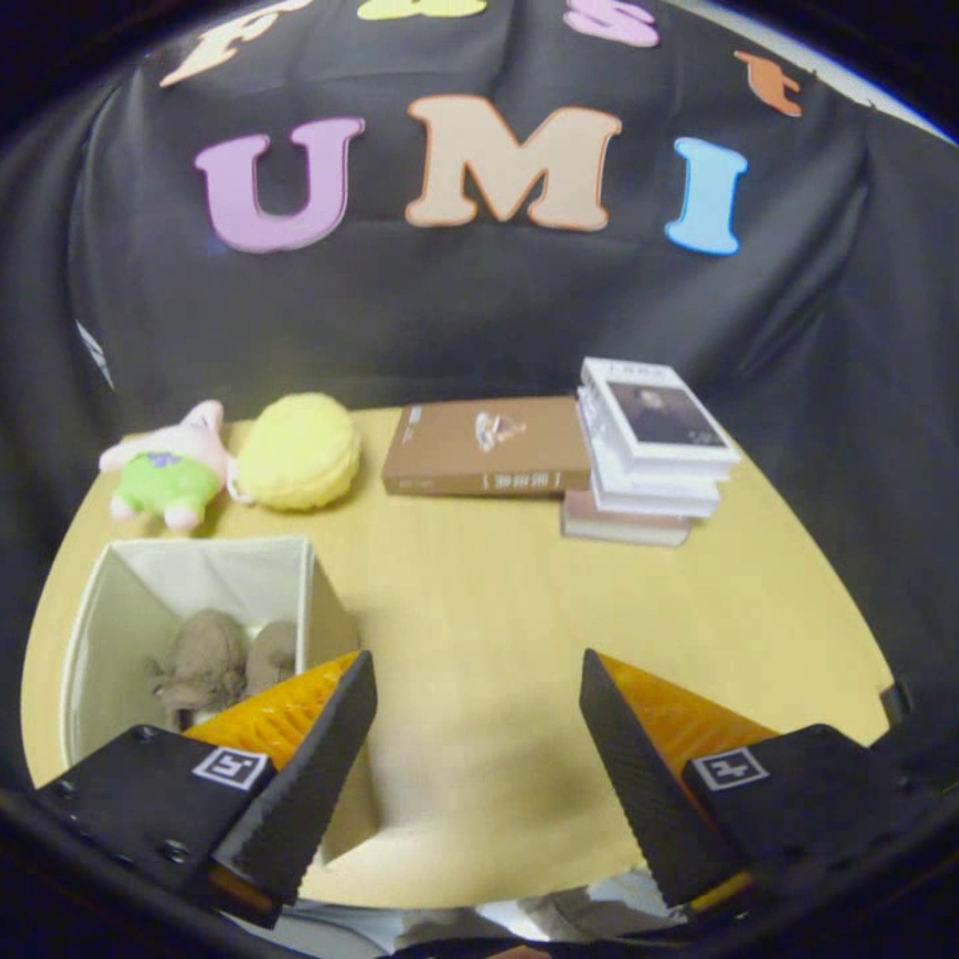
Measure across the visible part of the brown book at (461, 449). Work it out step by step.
True size: about 26.1 cm
Opposite edges: (390, 452), (585, 445)
Size in the image = sqrt((585 - 390)^2 + (452 - 445)^2) = 195 px
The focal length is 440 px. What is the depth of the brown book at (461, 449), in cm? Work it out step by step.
Depth = focal length * true size / size in the image = 440 * 26.1 / 195 = 58.9 cm
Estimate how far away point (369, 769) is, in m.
0.291
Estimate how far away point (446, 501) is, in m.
0.574
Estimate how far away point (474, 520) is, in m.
0.551
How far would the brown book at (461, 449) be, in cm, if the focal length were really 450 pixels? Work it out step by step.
Depth = focal length * true size / size in the image = 450 * 26.1 / 195 = 60.2 cm
